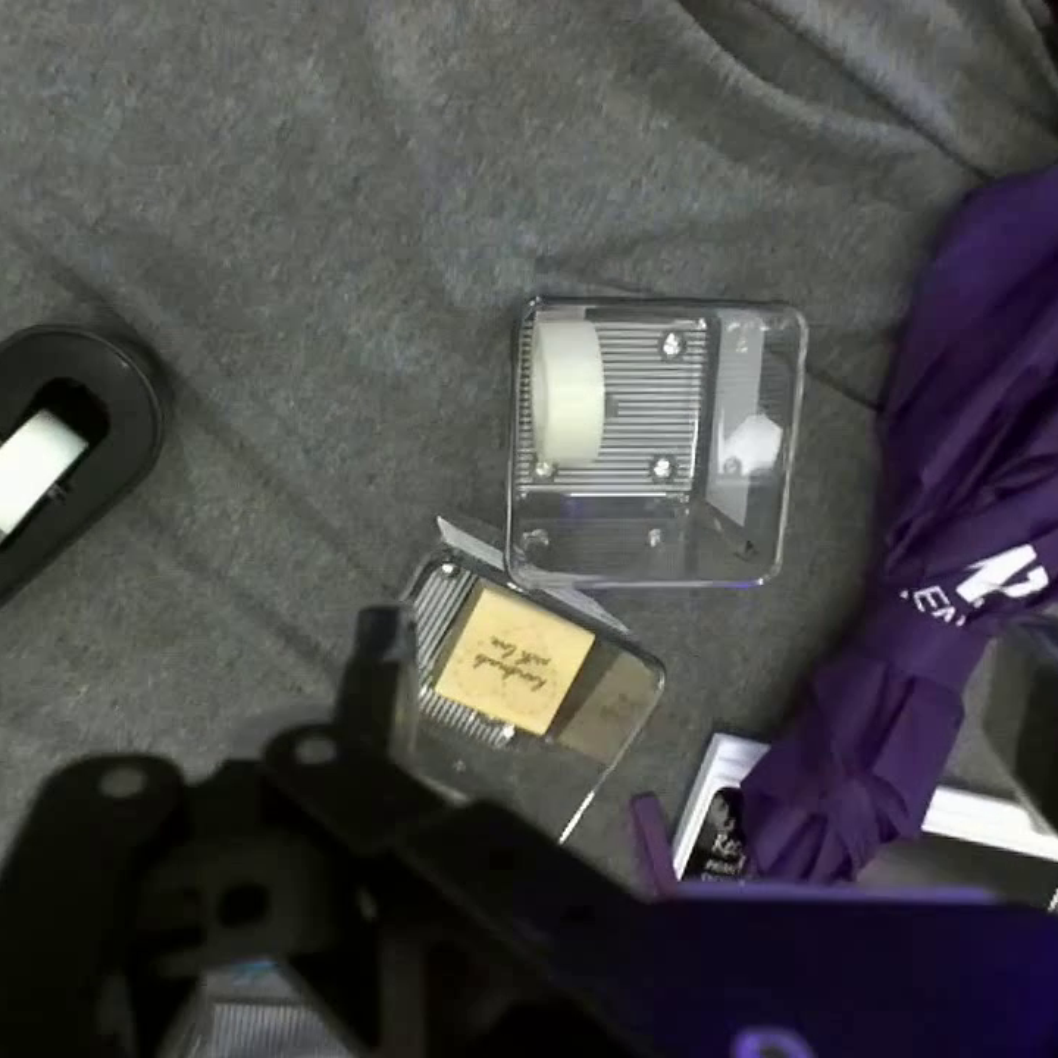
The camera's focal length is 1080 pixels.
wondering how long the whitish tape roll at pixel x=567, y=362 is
5.2 cm
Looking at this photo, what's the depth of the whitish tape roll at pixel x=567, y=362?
38.6 cm
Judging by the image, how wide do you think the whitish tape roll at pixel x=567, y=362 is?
2.8 cm
